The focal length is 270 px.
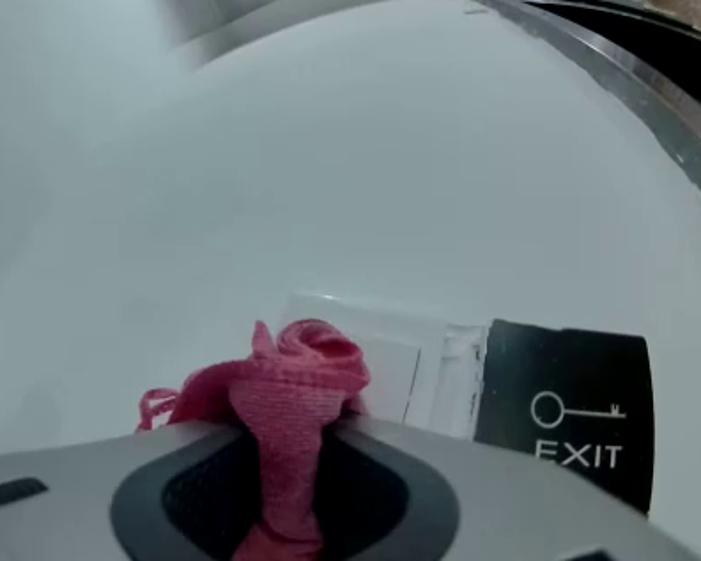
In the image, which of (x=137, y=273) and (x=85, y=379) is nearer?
(x=85, y=379)

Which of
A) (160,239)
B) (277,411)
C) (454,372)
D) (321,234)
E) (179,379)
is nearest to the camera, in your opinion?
(277,411)

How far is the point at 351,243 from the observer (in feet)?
0.557

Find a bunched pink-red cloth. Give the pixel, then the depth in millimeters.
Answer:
(284, 402), 82 millimeters

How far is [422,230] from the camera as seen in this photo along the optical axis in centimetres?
16.4

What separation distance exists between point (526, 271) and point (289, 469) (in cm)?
14.4

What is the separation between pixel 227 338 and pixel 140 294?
0.387ft

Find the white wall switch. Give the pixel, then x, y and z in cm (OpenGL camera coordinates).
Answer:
(376, 345), at (1.2, -2.9, -12.0)

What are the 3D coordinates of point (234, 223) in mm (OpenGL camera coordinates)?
(-98, 49, -210)

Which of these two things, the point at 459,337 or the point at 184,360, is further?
the point at 184,360

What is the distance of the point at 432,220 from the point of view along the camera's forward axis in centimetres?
16.8

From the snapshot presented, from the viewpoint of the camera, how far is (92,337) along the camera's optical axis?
6.75 inches

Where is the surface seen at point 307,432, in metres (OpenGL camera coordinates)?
(-0.013, -0.052, -0.084)

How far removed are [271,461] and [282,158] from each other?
264 mm

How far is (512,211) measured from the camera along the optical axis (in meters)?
0.159

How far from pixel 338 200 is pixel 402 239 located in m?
0.062

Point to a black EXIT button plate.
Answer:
(569, 409)

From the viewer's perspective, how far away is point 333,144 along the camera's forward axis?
24.8 centimetres

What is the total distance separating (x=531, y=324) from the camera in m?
0.110

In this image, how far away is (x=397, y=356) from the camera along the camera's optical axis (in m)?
0.115
